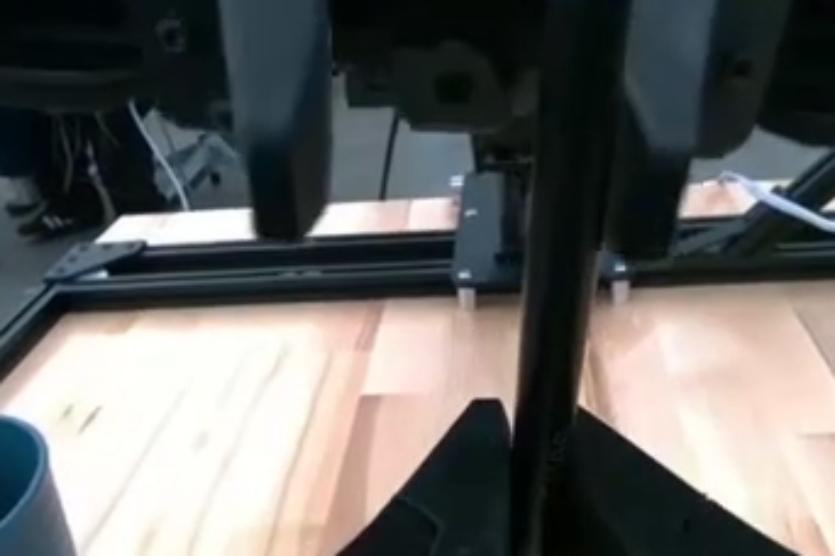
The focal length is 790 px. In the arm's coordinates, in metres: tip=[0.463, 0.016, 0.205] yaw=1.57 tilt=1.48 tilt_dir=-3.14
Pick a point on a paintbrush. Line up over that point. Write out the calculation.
Paintbrush: pixel (553, 228)
Going straight down, the gripper lands: below the image
Gap right in the image ≈ 0.001 m
Gap up in the image ≈ -0.023 m, ignoring height (the point only appears above the landing spot because of the viewpoint)
Image right, in the arm's axes = (cos(yaw), sin(yaw)) = (cos(1.57), sin(1.57)) = (0.001, 1.000)
Image up, in the arm's axes = (-sin(yaw), cos(yaw)) = (-1.000, 0.001)
Move = gap right * image right + gap up * image up = 0.001 * (0.001, 1.000) + (-0.023) * (-1.000, 0.001) = (0.023, 0.001) m
Target = tip + move = (0.463, 0.016) + (0.023, 0.001) = (0.486, 0.017) m
Distance to move = sqrt(0.023^2 + 0.001^2) = 0.023 m
Already lined up (within 0.02 m)? 0.023 >= 0.02, so no
